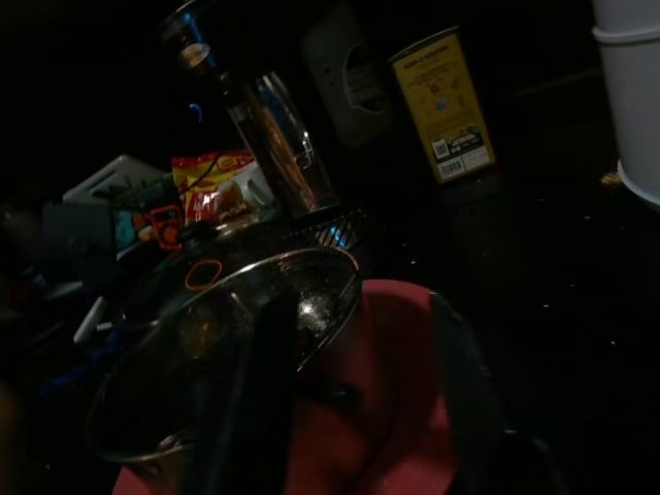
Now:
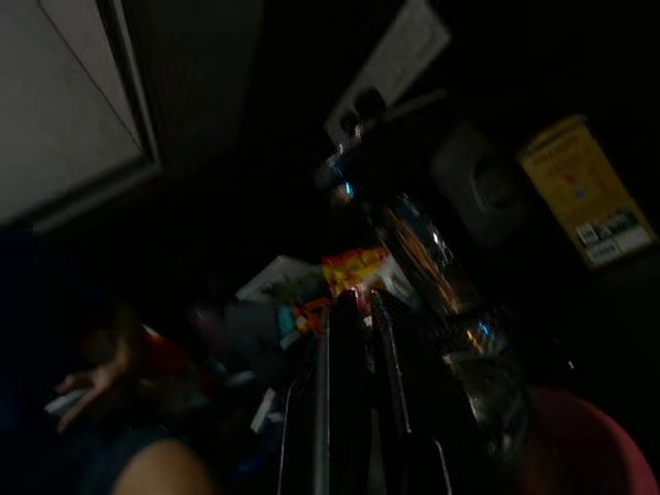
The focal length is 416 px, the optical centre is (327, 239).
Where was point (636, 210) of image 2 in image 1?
[484, 131]
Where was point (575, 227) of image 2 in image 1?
[432, 140]
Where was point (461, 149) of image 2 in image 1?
[337, 35]
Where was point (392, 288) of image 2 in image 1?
[248, 196]
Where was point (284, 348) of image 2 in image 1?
[119, 256]
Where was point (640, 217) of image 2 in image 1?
[486, 138]
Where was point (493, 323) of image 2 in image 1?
[345, 227]
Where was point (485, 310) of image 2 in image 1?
[340, 214]
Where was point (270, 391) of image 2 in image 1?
[101, 300]
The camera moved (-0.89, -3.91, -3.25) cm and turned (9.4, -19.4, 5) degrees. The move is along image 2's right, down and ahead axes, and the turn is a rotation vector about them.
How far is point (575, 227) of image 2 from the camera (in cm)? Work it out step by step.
In image 1: (432, 140)
Lens distortion: small
With the camera's turn undone = (432, 140) rotated by (-9.4, 19.4, -5) degrees = (589, 184)
Shift in y = 184 - 227 = -43 px
Pixels from centre = 184 - 239 = -55 px
Depth = (focal length * move down - pixels from centre * move ahead) / shift = (416 * (-3.91) - (-55) * (-3.25)) / (-43) = (-1626.56 - 178.75) / (-43) = -1805.31 / (-43) = 42.0 cm
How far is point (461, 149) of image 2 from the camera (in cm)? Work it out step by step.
In image 1: (337, 35)
Lens distortion: small
With the camera's turn undone = (337, 35) rotated by (-9.4, 19.4, -5) degrees = (464, 99)
Shift in y = 99 - 149 = -50 px
Pixels from centre = 99 - 239 = -140 px
Depth = (focal length * move down - pixels from centre * move ahead) / shift = (416 * (-3.91) - (-140) * (-3.25)) / (-50) = (-1626.56 - 455) / (-50) = -2081.56 / (-50) = 41.6 cm
